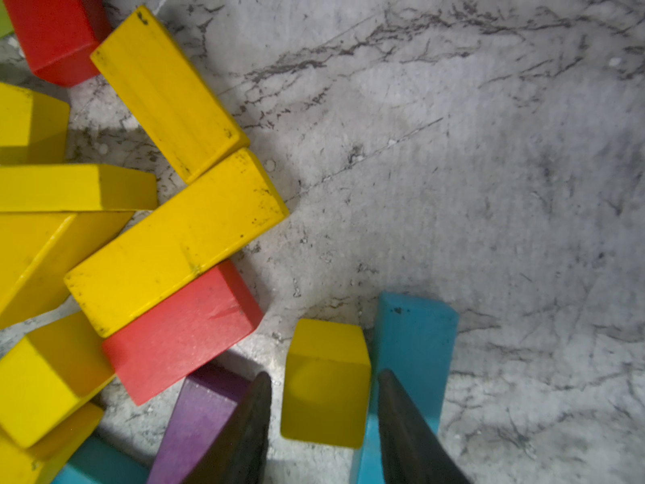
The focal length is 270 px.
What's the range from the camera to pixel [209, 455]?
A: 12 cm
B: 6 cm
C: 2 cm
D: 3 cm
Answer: B
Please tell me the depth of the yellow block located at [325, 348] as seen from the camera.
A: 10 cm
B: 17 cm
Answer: A
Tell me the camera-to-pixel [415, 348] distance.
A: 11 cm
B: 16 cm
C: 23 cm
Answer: A
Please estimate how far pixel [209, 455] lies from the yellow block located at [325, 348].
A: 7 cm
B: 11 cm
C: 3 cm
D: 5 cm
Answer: D
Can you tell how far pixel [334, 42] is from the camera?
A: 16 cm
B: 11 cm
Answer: B
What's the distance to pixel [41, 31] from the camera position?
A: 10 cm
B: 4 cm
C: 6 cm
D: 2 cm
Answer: A
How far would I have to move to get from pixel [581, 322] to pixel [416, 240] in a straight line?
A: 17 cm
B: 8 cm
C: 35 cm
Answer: B
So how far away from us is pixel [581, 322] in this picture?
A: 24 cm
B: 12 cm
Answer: B
